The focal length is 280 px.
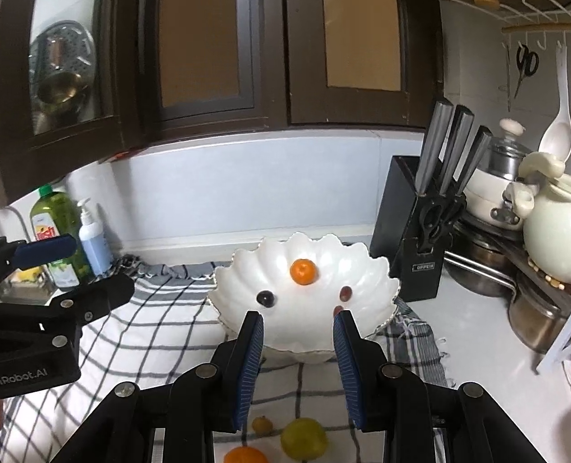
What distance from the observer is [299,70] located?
493mm

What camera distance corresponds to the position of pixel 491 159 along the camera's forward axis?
0.371 meters

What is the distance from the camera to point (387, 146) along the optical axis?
505 mm

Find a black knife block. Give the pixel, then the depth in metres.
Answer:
(416, 244), 0.397 metres

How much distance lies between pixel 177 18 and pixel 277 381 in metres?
0.773

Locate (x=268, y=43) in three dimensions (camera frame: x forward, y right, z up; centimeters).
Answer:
(46.6, -3.8, 37.8)

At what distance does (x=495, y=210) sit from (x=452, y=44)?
38.2cm

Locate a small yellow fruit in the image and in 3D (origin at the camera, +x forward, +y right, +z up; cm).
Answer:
[263,425], at (24.8, -2.6, -20.9)

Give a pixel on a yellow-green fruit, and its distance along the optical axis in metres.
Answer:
[304,438], 0.211 metres

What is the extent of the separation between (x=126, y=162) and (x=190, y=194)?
159 millimetres

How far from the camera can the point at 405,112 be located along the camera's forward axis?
1.758 ft

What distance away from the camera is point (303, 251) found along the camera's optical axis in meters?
0.520

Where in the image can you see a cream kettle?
(565,240)

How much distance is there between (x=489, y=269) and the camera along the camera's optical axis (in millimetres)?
383

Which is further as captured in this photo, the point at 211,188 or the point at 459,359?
the point at 211,188

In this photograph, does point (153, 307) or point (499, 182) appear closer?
point (499, 182)

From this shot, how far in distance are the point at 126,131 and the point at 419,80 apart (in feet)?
2.052

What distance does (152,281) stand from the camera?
522mm

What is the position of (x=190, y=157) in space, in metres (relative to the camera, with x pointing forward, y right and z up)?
(0.501, -0.182, 0.144)

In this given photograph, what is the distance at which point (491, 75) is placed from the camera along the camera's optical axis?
1.328 ft

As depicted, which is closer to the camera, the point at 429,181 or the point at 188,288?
the point at 429,181
